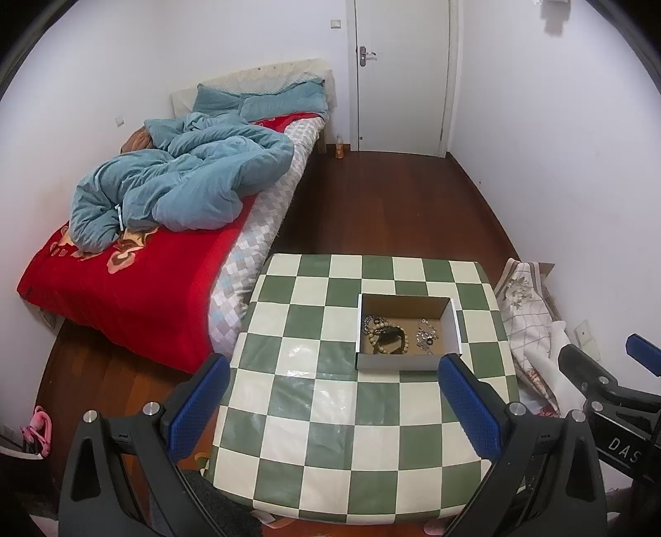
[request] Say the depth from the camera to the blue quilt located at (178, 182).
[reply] 65.0 centimeters
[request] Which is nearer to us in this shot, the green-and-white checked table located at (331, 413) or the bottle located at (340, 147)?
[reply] The green-and-white checked table
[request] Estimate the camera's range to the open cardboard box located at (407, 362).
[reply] 39.9 centimeters
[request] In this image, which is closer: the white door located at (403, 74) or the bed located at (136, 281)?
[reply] The bed
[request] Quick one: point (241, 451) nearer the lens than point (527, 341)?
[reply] Yes
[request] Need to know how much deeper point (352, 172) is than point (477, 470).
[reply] 160.4 centimeters
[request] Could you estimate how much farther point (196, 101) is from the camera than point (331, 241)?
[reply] 33.3 centimeters
